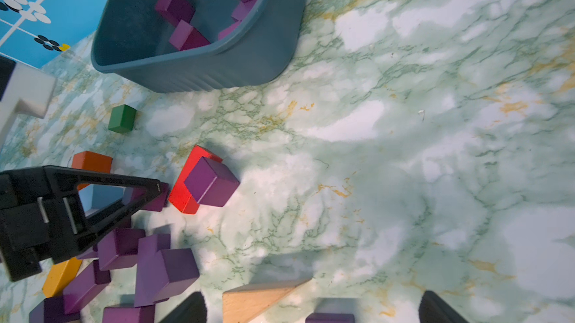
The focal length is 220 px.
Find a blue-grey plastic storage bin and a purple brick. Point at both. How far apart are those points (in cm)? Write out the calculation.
Blue-grey plastic storage bin: pixel (244, 59), depth ≈ 18.2 cm
Purple brick: pixel (90, 282), depth ≈ 24.2 cm
Offset in the image plane ≈ 27.1 cm
Depth offset = 24.2 - 18.2 = 6.0 cm
Distance = sqrt(offset in the image plane^2 + depth offset^2) = sqrt(27.1^2 + 6.0^2) = 27.8 cm
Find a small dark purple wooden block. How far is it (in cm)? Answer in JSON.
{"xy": [174, 7], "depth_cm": 27.8}
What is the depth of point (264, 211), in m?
0.193
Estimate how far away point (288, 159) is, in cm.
19.6
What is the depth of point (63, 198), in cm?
16.7
